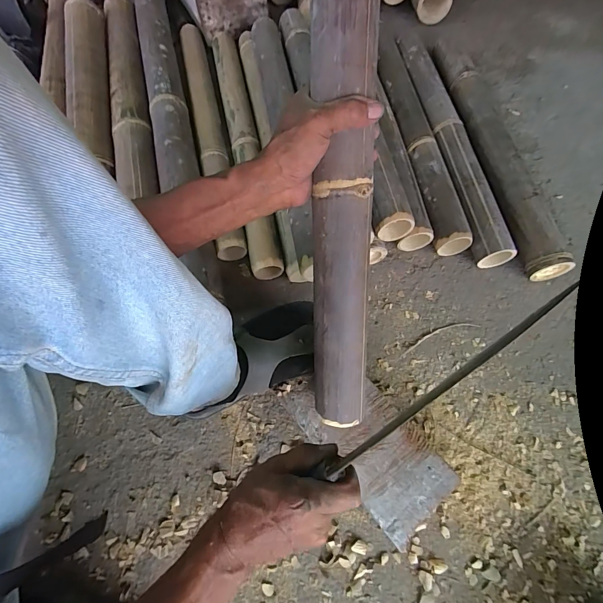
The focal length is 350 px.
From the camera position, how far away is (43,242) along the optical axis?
0.14 metres

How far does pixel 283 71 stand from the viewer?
2.261 ft

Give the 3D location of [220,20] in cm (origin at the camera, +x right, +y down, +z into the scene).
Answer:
(-20.2, -70.0, 86.6)

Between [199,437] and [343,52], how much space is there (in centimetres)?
52.9

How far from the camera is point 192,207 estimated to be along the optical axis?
34.5 cm

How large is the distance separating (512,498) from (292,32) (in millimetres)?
969

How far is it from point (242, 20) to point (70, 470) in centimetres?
105.9

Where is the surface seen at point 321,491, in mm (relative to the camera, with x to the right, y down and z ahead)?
(16, 153, 281)

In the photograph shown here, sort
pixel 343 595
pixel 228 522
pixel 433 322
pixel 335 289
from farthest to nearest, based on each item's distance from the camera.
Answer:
1. pixel 433 322
2. pixel 343 595
3. pixel 335 289
4. pixel 228 522

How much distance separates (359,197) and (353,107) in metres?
0.08

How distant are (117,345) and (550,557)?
24.00 inches

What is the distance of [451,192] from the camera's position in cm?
61.9

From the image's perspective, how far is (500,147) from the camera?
0.68 meters

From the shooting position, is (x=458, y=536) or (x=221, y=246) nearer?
(x=458, y=536)

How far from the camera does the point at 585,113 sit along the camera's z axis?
2.671ft

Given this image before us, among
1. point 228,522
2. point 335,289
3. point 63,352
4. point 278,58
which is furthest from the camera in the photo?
point 278,58

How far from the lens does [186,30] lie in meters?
0.88

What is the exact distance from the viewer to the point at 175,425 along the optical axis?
1.800 feet

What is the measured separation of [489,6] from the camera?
105.4 centimetres

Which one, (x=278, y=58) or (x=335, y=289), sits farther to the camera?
(x=278, y=58)

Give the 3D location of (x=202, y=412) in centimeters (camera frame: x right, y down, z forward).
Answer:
(-14.5, 16.3, 51.3)

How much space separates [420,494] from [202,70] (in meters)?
0.99

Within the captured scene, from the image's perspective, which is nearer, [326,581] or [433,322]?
[326,581]
